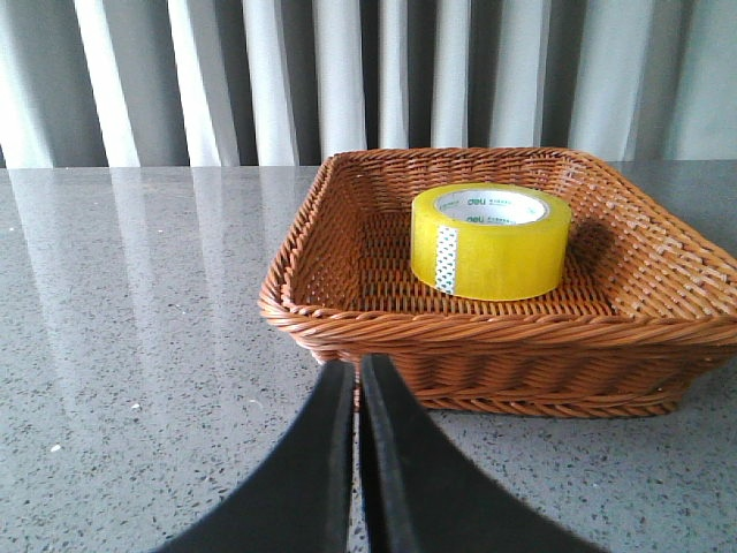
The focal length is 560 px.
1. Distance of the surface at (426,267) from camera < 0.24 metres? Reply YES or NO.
NO
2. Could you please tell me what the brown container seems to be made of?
It seems to be made of woven wicker or a similar wicker-like material.
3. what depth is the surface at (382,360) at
0.107 metres
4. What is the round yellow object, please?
A roll of tape.
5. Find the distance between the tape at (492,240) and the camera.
0.364 metres
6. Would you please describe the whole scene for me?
A brown woven basket sits on a grey speckled surface with a yellow roll of tape inside it. Behind it are grey and white vertical folds that look like a curtain. A dark, blurry shape reaches in from the bottom edge, probably part of the gripper.
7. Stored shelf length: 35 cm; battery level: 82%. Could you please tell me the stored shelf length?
35 cm.
